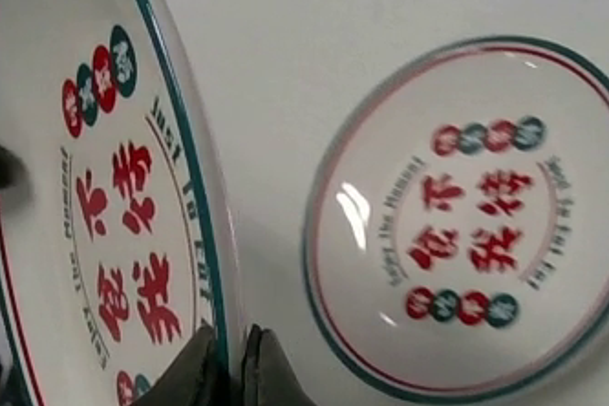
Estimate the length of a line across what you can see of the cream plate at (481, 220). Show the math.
True size ≈ 19.0 cm
Edge pixels: (480, 41), (480, 399)
Apparent size = 399 − 41 = 358 px
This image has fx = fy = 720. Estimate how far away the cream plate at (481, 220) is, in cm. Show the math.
Depth = focal length × true size / apparent size = 720 × 19.0 / 358 = 38.2 cm
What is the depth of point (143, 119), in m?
0.176
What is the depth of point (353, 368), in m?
0.391
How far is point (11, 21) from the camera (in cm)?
22.0
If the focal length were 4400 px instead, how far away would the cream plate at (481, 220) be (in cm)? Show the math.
Depth = focal length × true size / apparent size = 4400 × 19.0 / 358 = 233.5 cm
